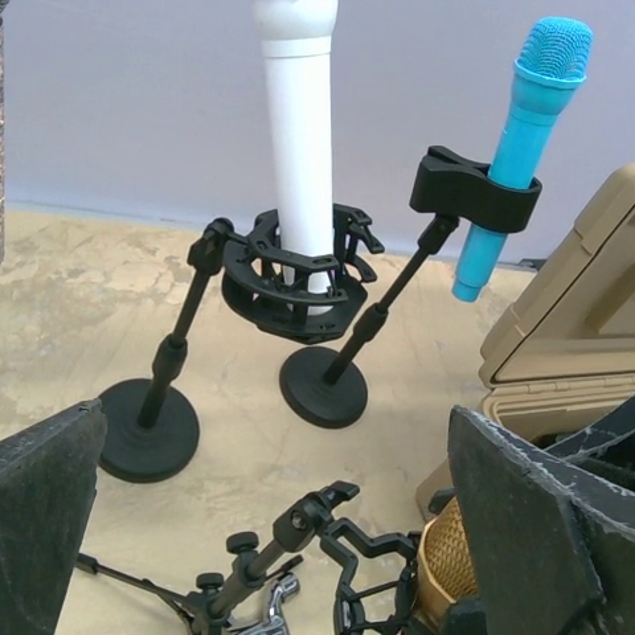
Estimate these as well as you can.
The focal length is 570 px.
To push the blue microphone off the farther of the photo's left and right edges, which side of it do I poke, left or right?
right

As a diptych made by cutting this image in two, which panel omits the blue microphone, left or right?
left

